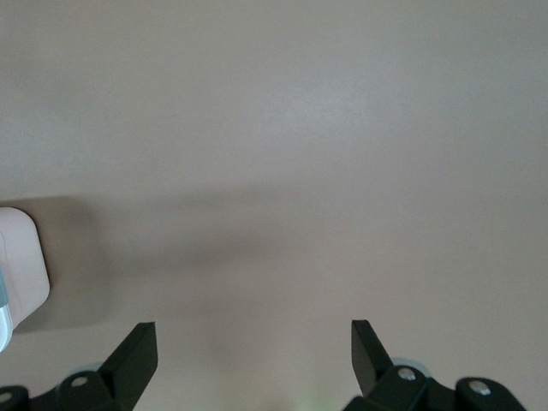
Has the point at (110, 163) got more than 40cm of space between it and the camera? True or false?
true
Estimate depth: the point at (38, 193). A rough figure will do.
Somewhere near 59cm.
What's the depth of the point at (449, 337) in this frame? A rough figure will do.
65cm from the camera.
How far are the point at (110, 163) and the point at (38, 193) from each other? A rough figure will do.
Estimated: 15cm.
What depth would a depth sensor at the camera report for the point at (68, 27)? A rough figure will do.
Depth: 54cm.
